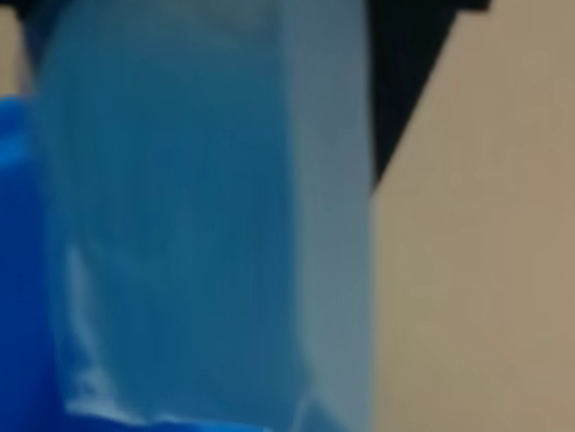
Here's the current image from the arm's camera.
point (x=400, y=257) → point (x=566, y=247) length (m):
0.058
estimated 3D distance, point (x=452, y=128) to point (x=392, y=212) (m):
0.050
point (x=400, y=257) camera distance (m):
0.390
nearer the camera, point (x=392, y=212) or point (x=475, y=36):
point (x=392, y=212)
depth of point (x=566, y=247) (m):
0.404
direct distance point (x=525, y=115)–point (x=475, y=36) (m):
0.044
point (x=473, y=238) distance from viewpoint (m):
0.400
